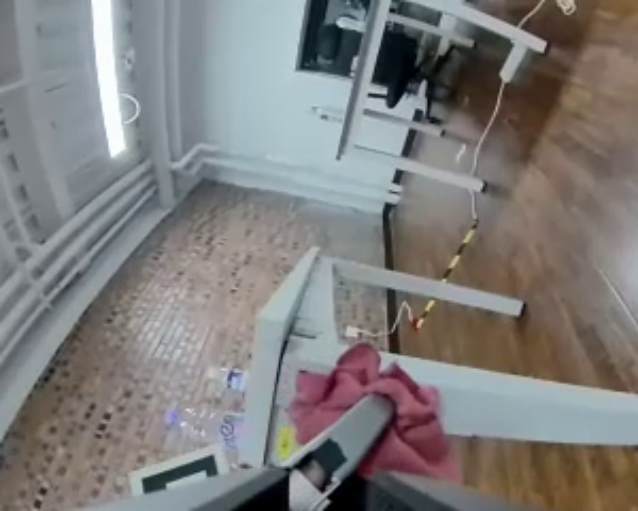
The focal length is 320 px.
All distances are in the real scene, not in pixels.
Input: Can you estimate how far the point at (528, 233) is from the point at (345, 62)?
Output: 2.40 m
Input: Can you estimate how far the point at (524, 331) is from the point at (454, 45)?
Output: 2.44 m
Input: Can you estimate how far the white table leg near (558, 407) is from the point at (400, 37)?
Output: 2.77 m
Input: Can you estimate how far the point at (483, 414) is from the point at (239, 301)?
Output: 2.30 m
